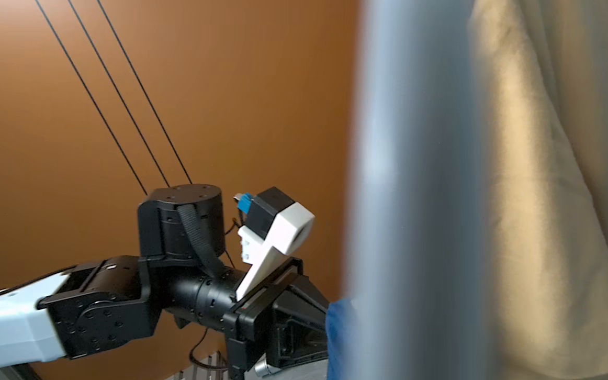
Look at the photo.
What distance is pixel (201,299) from the camera at? A rough figure will do.
Answer: around 0.34 m
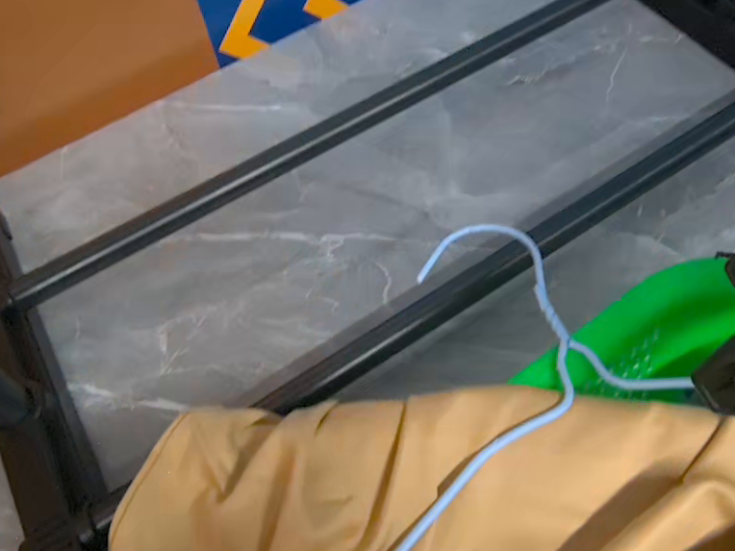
What distance is pixel (432,345) from the camera at? A rough figure will do.
Answer: around 0.40 m
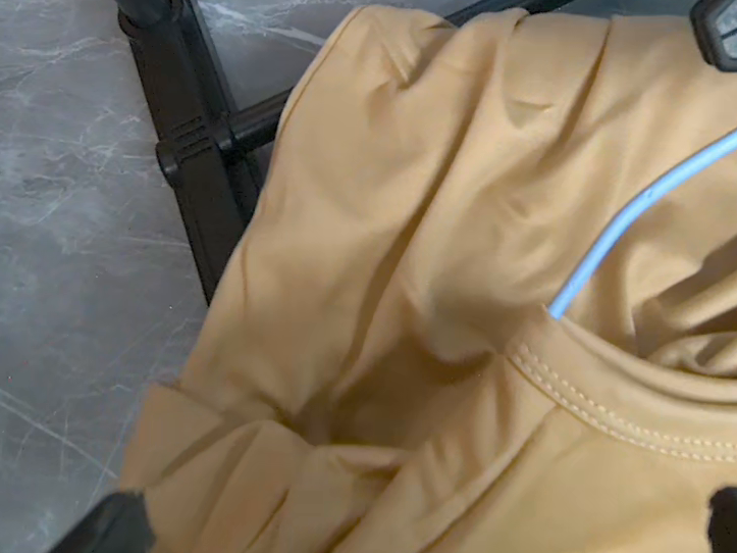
What distance is pixel (361,122) from the camera at? A rough figure will do.
Answer: around 0.22 m
